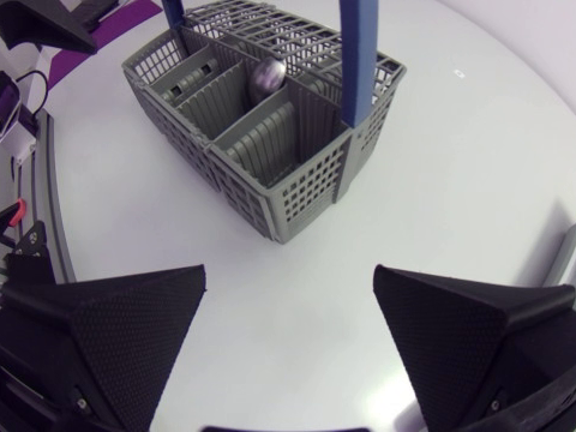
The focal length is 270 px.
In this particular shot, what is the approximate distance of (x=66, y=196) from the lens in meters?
0.29

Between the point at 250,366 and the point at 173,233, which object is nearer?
the point at 250,366

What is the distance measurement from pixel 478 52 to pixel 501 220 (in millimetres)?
356

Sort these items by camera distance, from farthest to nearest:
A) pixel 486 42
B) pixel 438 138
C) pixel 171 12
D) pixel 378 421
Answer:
pixel 486 42 → pixel 438 138 → pixel 171 12 → pixel 378 421

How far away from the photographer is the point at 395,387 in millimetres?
198

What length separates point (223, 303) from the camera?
0.776 ft

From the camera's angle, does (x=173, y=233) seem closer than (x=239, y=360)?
No

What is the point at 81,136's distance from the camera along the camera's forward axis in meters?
0.33

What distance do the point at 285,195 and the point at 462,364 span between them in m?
0.14

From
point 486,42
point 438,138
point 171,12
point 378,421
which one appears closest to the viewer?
point 378,421

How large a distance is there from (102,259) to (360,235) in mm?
282

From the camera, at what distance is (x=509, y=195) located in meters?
0.25

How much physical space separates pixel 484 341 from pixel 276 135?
20.6 cm

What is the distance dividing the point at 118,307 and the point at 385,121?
321 mm

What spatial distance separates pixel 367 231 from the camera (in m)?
0.25

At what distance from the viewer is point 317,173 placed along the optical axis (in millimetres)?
178

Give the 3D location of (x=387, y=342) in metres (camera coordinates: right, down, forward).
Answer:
(0.087, 0.114, 0.214)

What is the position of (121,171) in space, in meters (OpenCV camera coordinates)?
(-0.212, -0.055, 0.298)

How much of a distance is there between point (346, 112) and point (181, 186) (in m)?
0.20

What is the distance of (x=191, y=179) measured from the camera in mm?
285

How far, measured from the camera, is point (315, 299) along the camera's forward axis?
0.23 metres

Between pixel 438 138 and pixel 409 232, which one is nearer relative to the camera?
pixel 409 232

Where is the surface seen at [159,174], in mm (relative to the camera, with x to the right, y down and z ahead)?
(-150, -47, 290)
